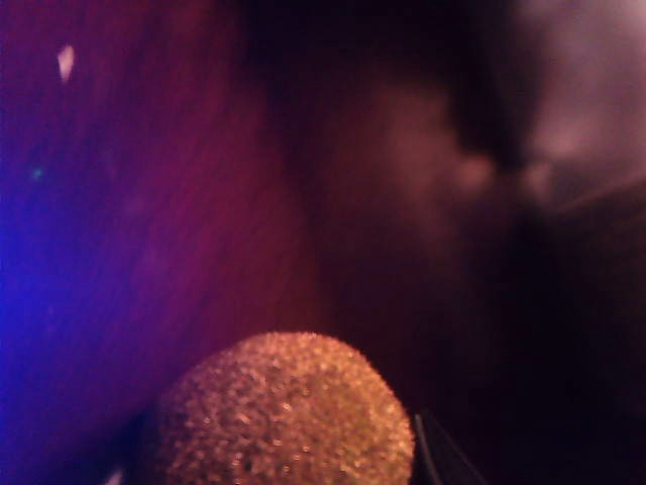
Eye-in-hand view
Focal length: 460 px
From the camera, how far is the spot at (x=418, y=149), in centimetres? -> 16.6 centimetres
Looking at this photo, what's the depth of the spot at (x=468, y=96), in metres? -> 0.175 metres
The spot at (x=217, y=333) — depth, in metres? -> 0.138 metres
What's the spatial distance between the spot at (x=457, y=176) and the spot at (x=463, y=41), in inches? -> 2.2 inches
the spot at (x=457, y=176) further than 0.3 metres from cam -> nope
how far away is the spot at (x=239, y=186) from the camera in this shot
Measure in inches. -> 5.8 inches
